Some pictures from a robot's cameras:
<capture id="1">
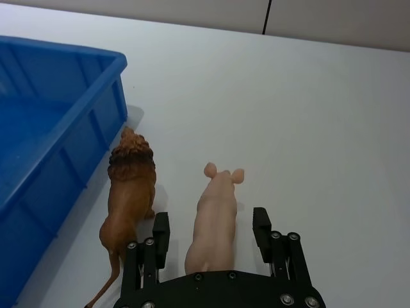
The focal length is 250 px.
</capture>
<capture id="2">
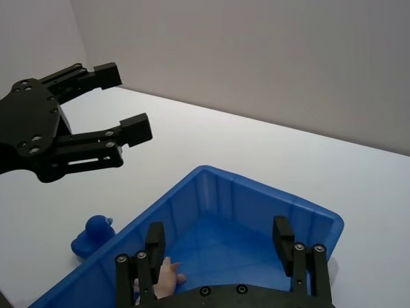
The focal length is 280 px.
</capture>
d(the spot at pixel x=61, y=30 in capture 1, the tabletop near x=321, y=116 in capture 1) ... 441 mm
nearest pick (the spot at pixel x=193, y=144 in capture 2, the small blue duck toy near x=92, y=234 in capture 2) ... the small blue duck toy near x=92, y=234 in capture 2
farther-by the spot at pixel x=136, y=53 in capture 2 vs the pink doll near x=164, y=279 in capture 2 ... 427 mm
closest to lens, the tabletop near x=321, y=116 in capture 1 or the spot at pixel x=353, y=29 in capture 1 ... the tabletop near x=321, y=116 in capture 1
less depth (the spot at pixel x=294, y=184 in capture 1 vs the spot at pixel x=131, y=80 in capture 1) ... the spot at pixel x=294, y=184 in capture 1
